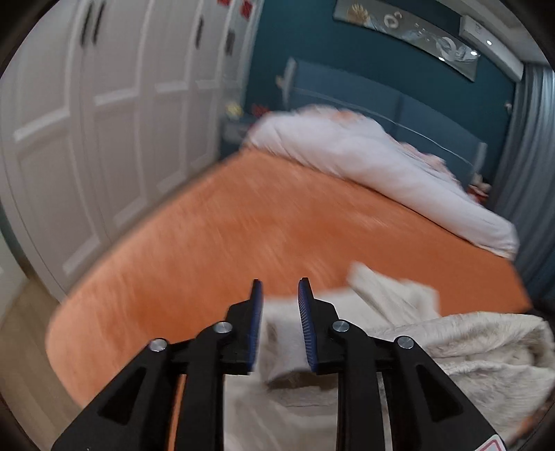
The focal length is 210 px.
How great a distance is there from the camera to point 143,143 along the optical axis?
36.86 inches

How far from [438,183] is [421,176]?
11.8 centimetres

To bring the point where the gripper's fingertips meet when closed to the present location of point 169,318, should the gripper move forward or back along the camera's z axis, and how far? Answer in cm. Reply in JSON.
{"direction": "forward", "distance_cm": 18.4}

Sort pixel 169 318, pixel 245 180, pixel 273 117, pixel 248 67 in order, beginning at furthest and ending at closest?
pixel 248 67 > pixel 273 117 > pixel 245 180 > pixel 169 318

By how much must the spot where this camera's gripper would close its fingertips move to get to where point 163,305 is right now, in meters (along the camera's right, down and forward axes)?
(-0.206, 0.093, 0.199)

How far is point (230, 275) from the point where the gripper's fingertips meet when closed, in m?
0.307

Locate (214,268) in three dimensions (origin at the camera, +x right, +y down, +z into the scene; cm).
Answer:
(-13.2, 7.0, 42.3)

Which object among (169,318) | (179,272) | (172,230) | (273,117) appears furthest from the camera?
(273,117)

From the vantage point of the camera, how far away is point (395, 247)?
615 mm

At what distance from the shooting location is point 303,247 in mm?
528

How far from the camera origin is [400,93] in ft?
4.219

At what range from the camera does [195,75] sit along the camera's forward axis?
41.51 inches

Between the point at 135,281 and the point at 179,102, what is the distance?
120.9 centimetres

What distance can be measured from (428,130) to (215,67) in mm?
1789

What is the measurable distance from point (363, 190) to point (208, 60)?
53.12 inches

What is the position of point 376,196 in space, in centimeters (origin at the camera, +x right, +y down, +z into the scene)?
(44.1, -17.3, 89.2)

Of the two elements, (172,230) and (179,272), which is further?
(172,230)

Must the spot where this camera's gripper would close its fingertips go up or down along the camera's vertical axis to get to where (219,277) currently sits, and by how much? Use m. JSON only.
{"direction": "down", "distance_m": 0.050}

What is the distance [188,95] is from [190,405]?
153.2 centimetres

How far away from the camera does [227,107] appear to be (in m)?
1.634

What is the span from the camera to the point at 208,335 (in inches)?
2.94

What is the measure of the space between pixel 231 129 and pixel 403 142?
147.1 centimetres

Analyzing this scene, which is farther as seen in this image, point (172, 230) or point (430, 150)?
point (430, 150)

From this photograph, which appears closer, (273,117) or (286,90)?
(273,117)

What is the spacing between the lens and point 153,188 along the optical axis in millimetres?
1155

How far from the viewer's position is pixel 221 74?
1.307 meters

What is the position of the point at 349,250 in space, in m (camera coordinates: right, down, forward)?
(0.191, 0.043, 0.558)
